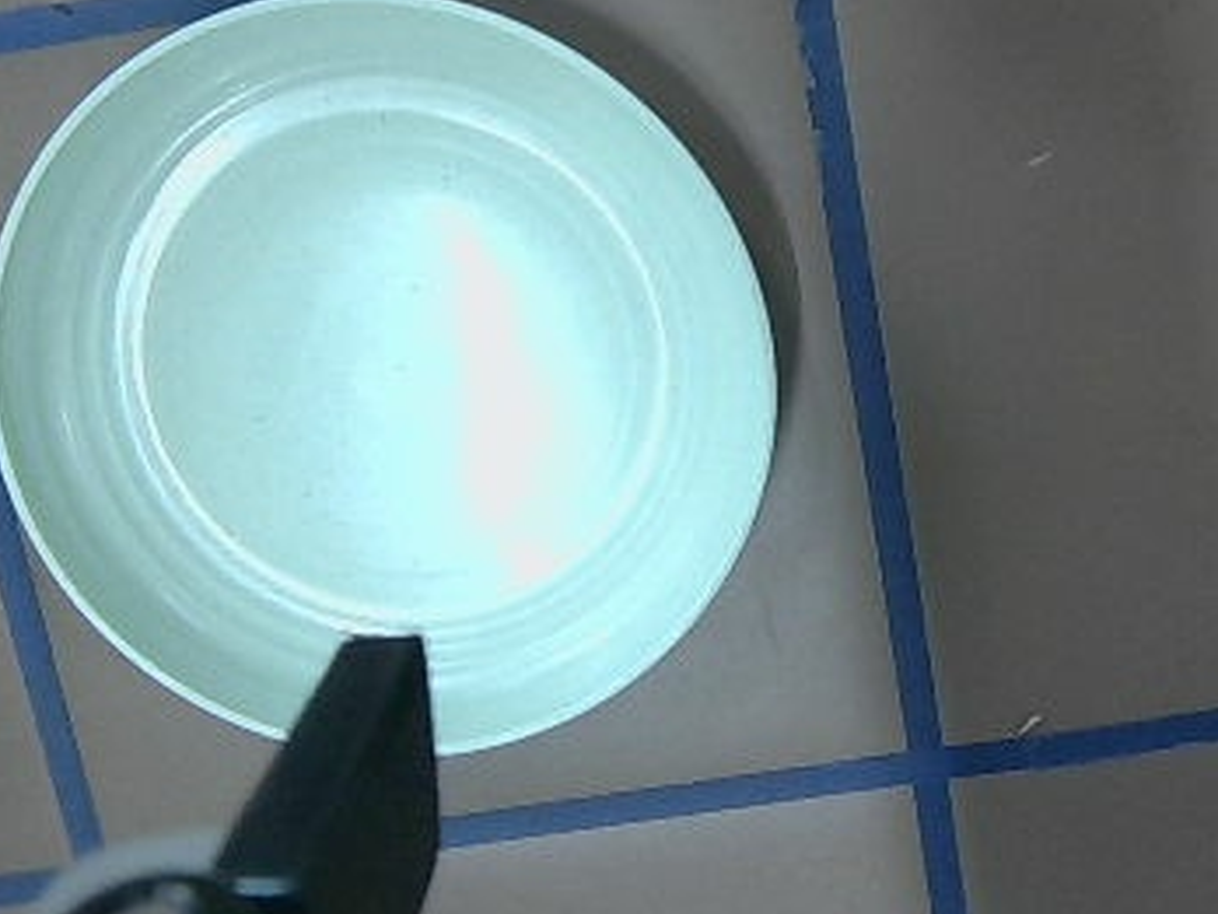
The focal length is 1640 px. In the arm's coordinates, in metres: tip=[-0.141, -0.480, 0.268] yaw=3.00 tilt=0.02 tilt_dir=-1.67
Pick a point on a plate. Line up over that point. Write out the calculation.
Plate: at (376, 323)
Spot straight below the gripper: (874, 227)
Offset right in the picture: about -0.129 m
Offset up in the picture: about -0.022 m
Picture right, in the arm's axes = (cos(yaw), sin(yaw)) = (cos(3.00), sin(3.00)) = (-0.990, 0.141)
Picture up, in the arm's axes = (-sin(yaw), cos(yaw)) = (-0.141, -0.990)
Move = offset right * picture right + offset up * picture up = -0.129 * (-0.990, 0.141) + (-0.022) * (-0.141, -0.990) = (0.131, 0.004) m
New position = tip + move = (-0.141, -0.480) + (0.131, 0.004) = (-0.010, -0.476) m
Length of the move = sqrt(0.131^2 + 0.004^2) = 0.131 m
Lined up to begin with (within 0.02 m)? 0.131 >= 0.02, so no
